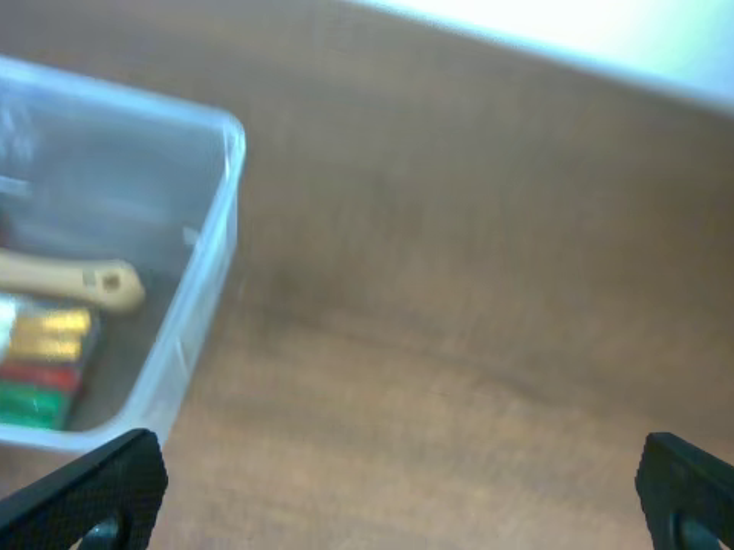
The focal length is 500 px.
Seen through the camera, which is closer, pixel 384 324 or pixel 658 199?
pixel 384 324

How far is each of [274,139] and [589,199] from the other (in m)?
0.29

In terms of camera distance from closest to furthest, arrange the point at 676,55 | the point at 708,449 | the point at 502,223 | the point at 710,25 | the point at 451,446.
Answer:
the point at 451,446, the point at 708,449, the point at 502,223, the point at 710,25, the point at 676,55

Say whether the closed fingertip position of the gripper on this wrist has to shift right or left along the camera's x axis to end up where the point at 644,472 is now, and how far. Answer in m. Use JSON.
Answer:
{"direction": "right", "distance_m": 0.047}

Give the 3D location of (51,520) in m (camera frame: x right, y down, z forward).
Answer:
(-0.042, 0.033, 0.069)

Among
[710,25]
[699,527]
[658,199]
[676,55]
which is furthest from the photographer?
[676,55]

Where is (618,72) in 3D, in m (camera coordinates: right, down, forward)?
(0.297, -0.239, 0.564)

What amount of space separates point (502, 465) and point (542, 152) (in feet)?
0.98

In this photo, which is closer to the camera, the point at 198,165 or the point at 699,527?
the point at 699,527

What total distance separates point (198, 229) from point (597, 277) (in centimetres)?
31.5

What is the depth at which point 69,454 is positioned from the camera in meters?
0.28

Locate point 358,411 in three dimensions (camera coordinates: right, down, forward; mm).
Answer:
(-5, 86, 313)

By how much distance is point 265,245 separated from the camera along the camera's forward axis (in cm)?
36.5

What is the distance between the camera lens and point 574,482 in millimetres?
309

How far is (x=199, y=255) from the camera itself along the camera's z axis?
240 mm

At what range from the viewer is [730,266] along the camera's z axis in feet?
1.41

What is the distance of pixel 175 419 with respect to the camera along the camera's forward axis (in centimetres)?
29.5

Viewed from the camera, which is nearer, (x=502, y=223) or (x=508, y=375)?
(x=508, y=375)

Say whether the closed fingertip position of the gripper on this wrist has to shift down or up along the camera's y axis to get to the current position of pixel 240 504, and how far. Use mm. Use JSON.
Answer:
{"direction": "down", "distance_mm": 92}

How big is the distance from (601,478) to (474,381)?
0.10 metres

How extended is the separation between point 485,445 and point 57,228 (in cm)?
32.0

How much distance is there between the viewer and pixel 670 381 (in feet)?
1.17

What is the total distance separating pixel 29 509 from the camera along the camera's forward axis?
66 mm

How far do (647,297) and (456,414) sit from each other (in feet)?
0.67

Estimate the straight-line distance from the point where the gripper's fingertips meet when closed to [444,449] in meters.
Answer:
0.23

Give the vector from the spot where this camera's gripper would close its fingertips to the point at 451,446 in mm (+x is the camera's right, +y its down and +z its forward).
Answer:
(48, 74, 215)

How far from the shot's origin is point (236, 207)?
0.32 m
